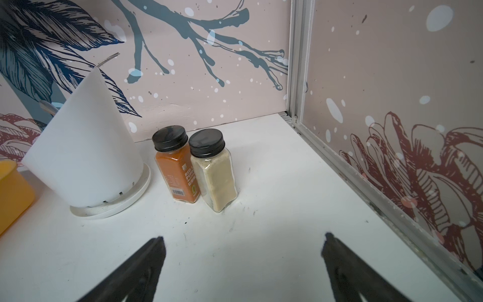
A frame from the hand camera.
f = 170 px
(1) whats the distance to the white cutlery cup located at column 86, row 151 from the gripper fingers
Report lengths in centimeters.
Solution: 24.2 cm
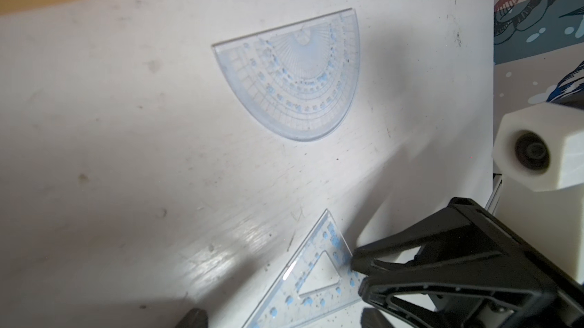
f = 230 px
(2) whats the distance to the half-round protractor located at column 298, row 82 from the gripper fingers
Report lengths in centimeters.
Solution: 10.6 cm
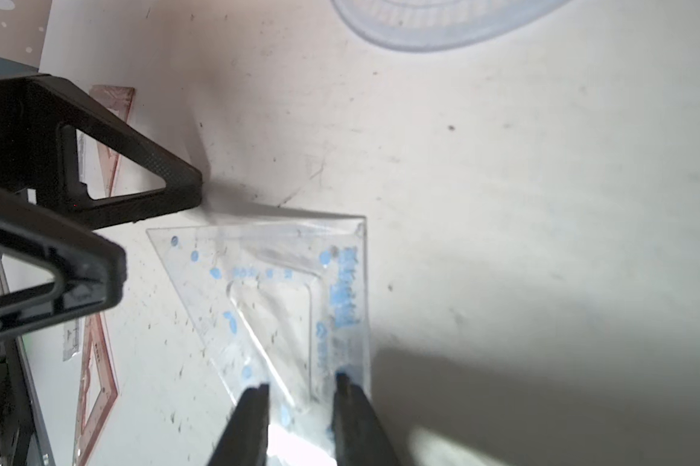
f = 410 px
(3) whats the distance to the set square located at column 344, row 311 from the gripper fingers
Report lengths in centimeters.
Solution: 2.3 cm
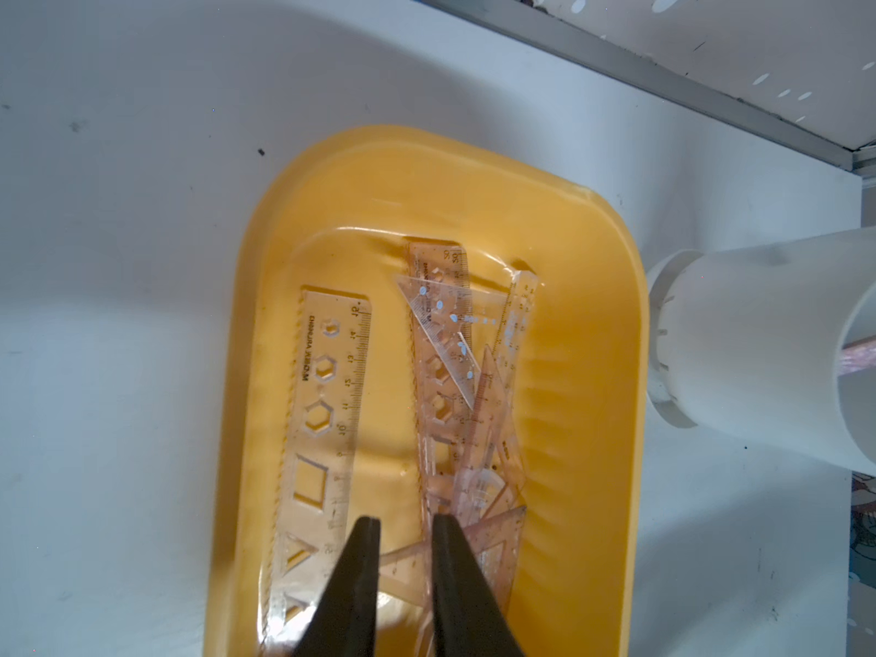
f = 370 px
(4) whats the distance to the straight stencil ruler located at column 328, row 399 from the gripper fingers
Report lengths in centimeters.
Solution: 8.0 cm
